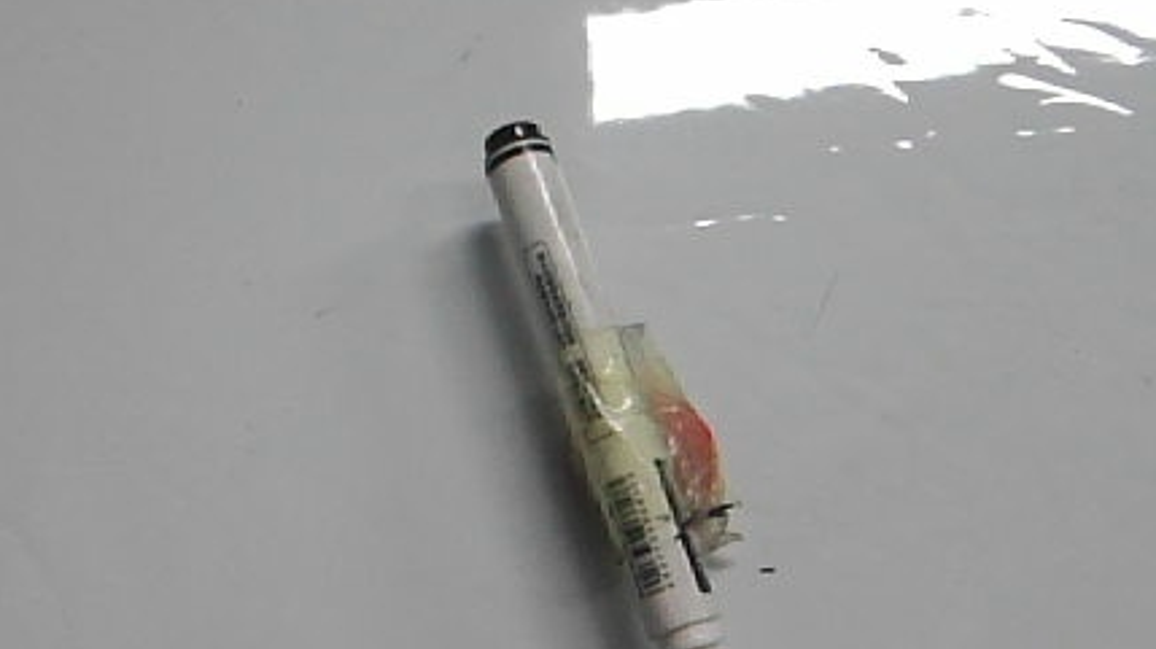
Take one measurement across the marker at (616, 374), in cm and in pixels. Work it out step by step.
Physical span: about 11.5 cm
Opposite edges: (518, 122), (721, 642)
Span in pixels = sqrt((721 - 518)^2 + (642 - 122)^2) = 558 px
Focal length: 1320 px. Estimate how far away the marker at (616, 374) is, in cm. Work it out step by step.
Depth = focal length * physical span / span in pixels = 1320 * 11.5 / 558 = 27.2 cm
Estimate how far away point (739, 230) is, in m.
0.298
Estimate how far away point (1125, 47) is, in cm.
31.0
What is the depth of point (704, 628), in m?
0.251
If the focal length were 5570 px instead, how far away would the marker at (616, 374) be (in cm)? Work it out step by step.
Depth = focal length * physical span / span in pixels = 5570 * 11.5 / 558 = 114.8 cm
